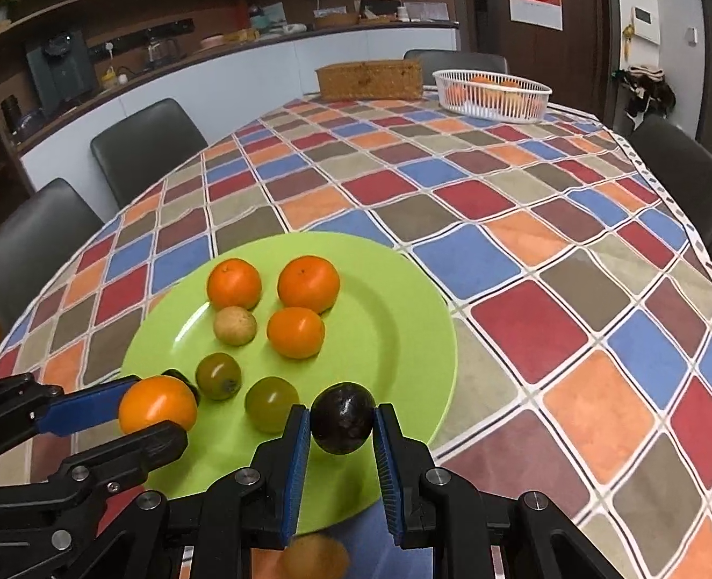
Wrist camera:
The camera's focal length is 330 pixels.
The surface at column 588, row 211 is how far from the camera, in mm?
290 mm
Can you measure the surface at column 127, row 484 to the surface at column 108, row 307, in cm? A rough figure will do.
26 cm
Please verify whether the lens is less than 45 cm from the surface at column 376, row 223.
yes
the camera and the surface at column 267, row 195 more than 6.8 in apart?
yes
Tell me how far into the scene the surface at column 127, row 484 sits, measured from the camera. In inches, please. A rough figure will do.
3 in
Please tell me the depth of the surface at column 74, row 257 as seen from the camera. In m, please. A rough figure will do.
0.36 m
